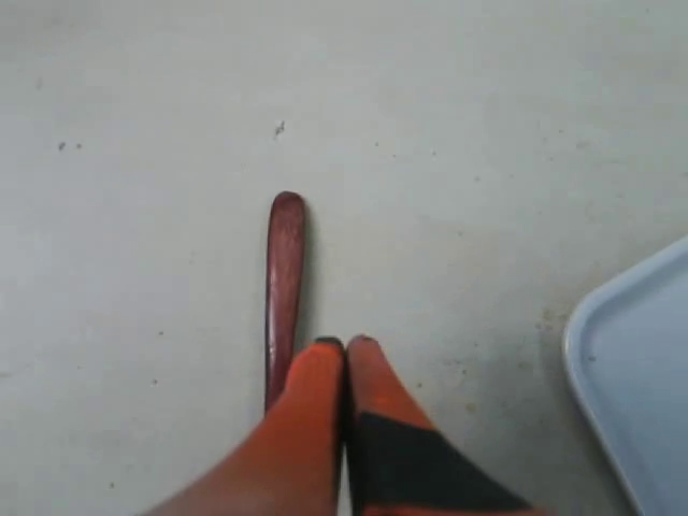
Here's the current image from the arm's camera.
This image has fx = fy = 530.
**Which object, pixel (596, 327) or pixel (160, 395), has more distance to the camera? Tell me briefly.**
From the camera's viewpoint, the farther of pixel (596, 327) and pixel (160, 395) is pixel (596, 327).

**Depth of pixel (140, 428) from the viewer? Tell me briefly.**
Relative to the camera, pixel (140, 428) sits at a depth of 194 millimeters.

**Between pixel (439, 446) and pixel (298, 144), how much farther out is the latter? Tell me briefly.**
Subtracting the depth of pixel (439, 446) from that of pixel (298, 144) gives 145 millimeters.

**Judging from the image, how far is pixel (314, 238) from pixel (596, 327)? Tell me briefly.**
The distance of pixel (314, 238) from pixel (596, 327) is about 126 millimeters.

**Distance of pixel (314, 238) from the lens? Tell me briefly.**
In camera coordinates, pixel (314, 238) has a depth of 216 millimeters.

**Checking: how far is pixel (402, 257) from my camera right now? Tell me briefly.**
Pixel (402, 257) is at a depth of 222 millimeters.

